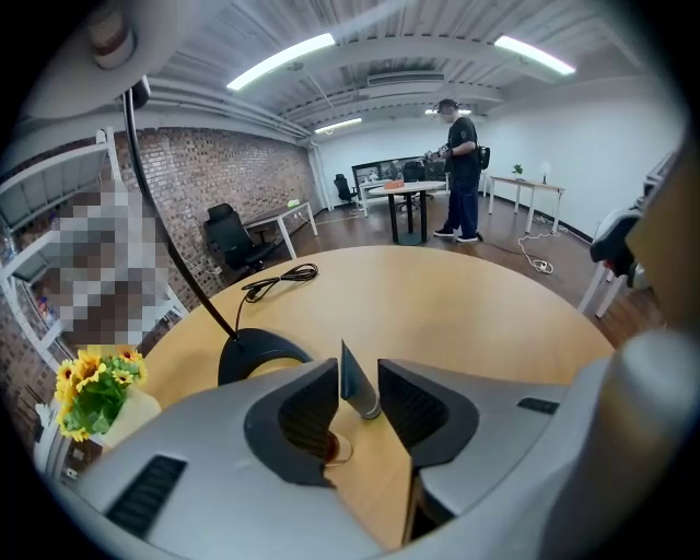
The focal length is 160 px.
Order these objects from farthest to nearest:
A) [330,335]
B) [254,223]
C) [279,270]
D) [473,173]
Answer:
1. [254,223]
2. [473,173]
3. [279,270]
4. [330,335]

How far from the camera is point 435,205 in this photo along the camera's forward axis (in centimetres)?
397.1

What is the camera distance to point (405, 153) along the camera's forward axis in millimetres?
4316

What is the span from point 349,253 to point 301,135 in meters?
5.355

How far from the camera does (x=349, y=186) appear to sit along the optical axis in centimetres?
519.3

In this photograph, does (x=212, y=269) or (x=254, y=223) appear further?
(x=254, y=223)

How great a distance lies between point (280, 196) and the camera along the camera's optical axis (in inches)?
133.70

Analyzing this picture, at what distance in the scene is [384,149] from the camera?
433.9 centimetres

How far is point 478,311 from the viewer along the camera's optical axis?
229mm

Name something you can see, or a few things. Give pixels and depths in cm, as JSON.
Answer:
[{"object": "dark-capped bottle", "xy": [353, 386], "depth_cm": 10.3}]

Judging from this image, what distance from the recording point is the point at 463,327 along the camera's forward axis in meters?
0.213

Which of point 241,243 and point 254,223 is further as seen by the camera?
point 254,223

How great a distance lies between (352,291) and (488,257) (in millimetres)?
2055

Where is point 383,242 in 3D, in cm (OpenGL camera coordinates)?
(45.0, 50.4, -248.6)

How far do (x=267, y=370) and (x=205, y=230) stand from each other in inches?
96.72

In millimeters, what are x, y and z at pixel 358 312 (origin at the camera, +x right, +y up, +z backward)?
(7, -66, -286)

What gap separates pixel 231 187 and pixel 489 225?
171.84 inches

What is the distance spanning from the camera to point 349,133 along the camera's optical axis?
4.199m
